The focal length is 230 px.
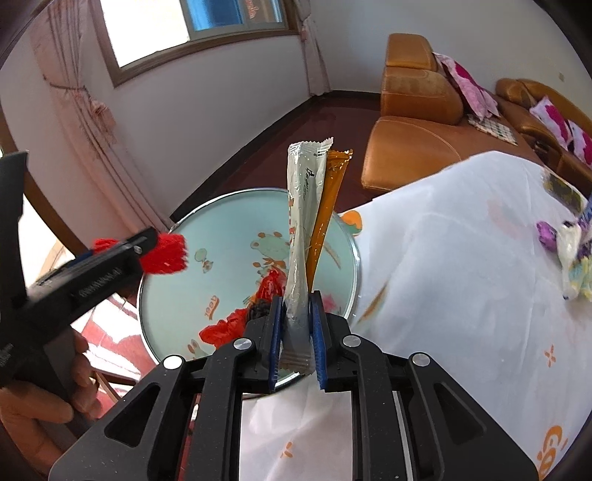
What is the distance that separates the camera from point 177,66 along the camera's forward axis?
794mm

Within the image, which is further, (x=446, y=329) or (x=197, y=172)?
(x=197, y=172)

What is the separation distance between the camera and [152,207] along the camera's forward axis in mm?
836

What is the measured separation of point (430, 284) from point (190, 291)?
26.8 centimetres

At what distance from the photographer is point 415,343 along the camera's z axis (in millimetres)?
119

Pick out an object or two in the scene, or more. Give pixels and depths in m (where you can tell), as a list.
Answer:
- round pale-green tray (222,229): 0.287 m
- red foam net sleeve (165,253)
- orange leather sofa (418,121): 0.797 m
- white snack wrapper (305,207): 0.124 m
- white printed tablecloth (463,278): 0.136 m

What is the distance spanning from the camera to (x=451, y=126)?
2.529ft

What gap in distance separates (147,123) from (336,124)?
153.8 centimetres

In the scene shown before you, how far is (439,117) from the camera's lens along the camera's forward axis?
796 mm

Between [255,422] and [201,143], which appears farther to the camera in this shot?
[201,143]

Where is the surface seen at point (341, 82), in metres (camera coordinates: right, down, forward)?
(0.532, -1.763, 2.021)

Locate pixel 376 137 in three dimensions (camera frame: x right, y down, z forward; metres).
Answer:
(0.315, -0.395, 0.753)

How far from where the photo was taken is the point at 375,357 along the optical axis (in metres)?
0.067

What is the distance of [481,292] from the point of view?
125 mm

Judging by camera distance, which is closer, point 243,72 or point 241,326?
point 241,326

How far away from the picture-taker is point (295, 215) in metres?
0.121

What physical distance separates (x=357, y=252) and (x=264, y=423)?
221 millimetres

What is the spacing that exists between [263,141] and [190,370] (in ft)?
5.872
